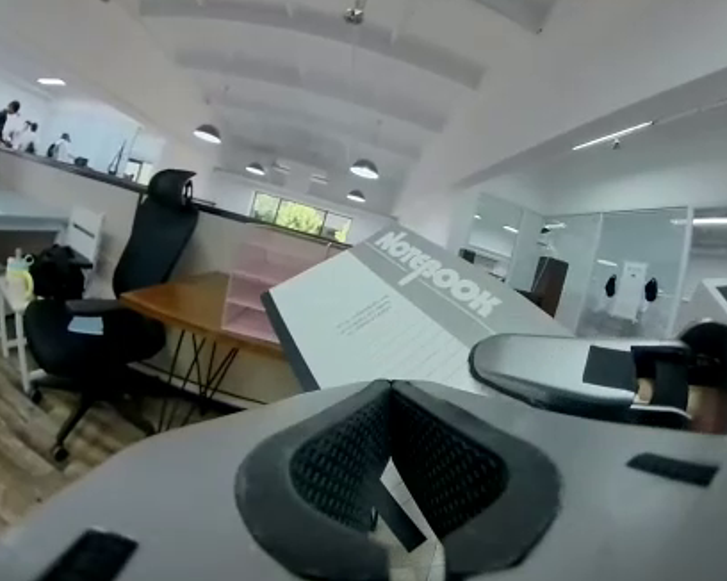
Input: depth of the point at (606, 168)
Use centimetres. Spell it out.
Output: two hundred thirty-eight centimetres
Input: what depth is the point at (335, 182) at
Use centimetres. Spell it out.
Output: six hundred forty-two centimetres
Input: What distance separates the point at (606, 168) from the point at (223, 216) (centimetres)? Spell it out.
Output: four hundred eight centimetres
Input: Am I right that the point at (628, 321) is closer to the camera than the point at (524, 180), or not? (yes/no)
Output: yes
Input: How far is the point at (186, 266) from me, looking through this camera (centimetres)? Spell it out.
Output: one hundred twenty centimetres
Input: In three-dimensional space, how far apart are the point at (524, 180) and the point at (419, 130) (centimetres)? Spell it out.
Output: two hundred twelve centimetres
